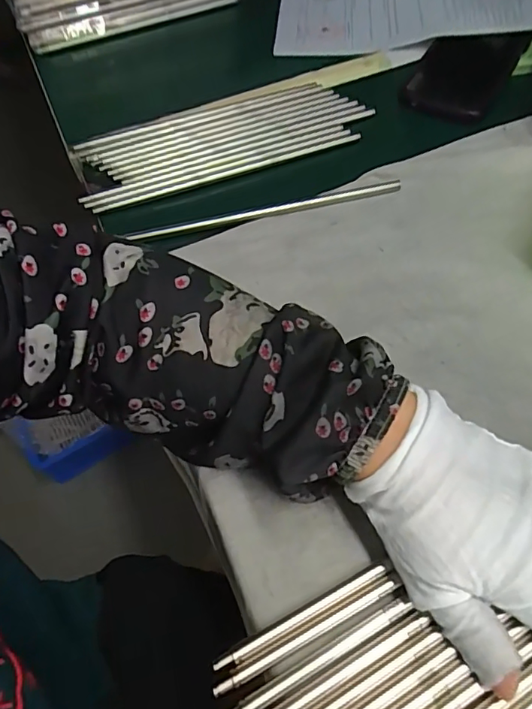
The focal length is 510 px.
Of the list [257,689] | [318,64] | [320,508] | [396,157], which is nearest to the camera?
[257,689]

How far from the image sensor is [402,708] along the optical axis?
22.2 cm

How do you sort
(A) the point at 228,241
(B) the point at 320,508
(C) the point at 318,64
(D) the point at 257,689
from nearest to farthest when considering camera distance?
(D) the point at 257,689
(B) the point at 320,508
(A) the point at 228,241
(C) the point at 318,64

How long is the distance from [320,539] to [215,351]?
0.378 feet

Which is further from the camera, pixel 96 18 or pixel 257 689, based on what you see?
pixel 96 18

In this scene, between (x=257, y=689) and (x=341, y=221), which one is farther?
(x=341, y=221)

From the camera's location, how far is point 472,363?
31.8 cm

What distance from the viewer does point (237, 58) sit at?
1.942 ft

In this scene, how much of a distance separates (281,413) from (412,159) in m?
0.29

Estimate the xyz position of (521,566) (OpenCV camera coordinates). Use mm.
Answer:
(111, 92, 224)

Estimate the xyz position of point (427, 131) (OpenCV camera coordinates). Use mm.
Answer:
(138, -190, 426)

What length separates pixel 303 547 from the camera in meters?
0.26

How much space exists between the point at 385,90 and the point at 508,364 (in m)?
0.30

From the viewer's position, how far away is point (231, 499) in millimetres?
276

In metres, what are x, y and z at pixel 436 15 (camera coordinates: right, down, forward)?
(0.190, -0.378, 0.551)

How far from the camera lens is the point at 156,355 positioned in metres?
0.23

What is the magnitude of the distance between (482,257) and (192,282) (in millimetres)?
224

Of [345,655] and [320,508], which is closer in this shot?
[345,655]

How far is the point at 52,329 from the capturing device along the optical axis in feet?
0.71

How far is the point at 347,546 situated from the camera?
10.34 inches

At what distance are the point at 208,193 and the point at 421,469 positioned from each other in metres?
0.29

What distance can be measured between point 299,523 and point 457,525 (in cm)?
8.2

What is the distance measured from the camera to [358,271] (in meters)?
0.36
